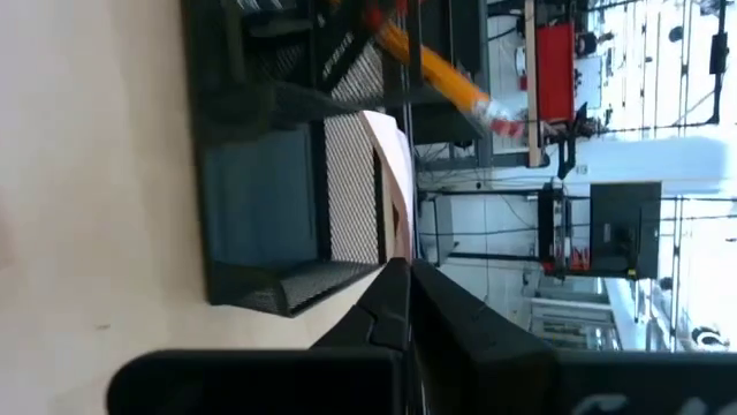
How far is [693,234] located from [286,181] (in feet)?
10.757

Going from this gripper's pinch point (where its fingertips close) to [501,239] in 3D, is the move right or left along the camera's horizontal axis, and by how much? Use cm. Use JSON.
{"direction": "right", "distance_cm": 91.3}

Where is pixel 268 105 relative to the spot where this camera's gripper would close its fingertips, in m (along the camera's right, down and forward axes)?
(-0.056, -0.066, 0.058)

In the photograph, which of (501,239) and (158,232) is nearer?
(158,232)

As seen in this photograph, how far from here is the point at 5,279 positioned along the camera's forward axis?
12.3 cm

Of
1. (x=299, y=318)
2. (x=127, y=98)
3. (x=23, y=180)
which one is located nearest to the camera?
(x=23, y=180)

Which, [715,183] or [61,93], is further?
[715,183]

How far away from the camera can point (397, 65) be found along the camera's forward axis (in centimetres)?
20.8

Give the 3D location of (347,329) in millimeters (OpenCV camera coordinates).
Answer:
(-4, 20, 65)

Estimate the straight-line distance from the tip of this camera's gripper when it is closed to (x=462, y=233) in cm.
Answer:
271.8

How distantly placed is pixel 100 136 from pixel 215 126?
51mm

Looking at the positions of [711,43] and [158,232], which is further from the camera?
[711,43]

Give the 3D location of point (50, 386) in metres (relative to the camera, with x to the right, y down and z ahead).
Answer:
(-0.120, 0.065, 0.138)

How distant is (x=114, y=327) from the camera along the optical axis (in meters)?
0.158

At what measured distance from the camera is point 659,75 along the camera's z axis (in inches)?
101.28

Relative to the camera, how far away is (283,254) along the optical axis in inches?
9.86

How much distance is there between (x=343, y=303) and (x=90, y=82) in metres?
0.260

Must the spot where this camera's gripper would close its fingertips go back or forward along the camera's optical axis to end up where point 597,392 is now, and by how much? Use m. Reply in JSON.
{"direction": "back", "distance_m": 0.073}

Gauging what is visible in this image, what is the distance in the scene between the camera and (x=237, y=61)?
0.581 ft

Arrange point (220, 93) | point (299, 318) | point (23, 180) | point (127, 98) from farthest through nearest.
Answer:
point (299, 318) > point (220, 93) > point (127, 98) > point (23, 180)

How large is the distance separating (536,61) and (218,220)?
2.538m

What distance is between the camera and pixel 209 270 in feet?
0.645

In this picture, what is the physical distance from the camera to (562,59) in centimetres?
223.4

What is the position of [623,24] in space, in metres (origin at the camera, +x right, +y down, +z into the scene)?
(1.792, -1.326, 2.615)

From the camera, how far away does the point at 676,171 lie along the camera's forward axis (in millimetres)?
2593

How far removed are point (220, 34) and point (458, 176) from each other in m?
2.556

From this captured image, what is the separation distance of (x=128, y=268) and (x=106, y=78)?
7.8cm
